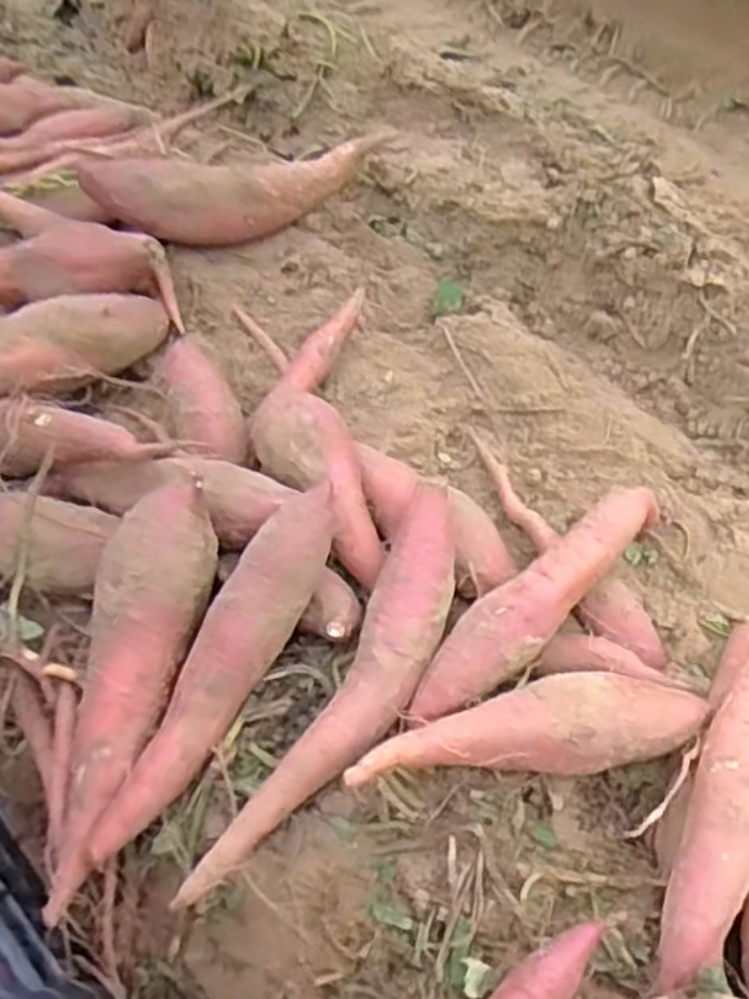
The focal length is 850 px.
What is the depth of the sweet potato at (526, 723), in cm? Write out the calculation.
Edge pixels: (376, 746), (700, 730)
Physical size ≈ 18.8 cm
Apparent size = √((700 − 376)² + (746 − 730)²) = 324 px
Distance from the camera = focal length × physical size / apparent size = 850 × 18.8 / 324 = 49.3 cm
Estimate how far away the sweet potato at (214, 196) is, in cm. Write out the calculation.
Edge pixels: (77, 171), (387, 142)
Physical size ≈ 29.7 cm
Apparent size = √((387 − 77)² + (171 − 142)²) = 311 px
Distance from the camera = focal length × physical size / apparent size = 850 × 29.7 / 311 = 81.2 cm
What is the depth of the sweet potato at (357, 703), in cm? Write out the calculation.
Edge pixels: (441, 486), (193, 903)
Physical size ≈ 28.8 cm
Apparent size = √((441 − 193)² + (903 − 486)²) = 485 px
Distance from the camera = focal length × physical size / apparent size = 850 × 28.8 / 485 = 50.5 cm
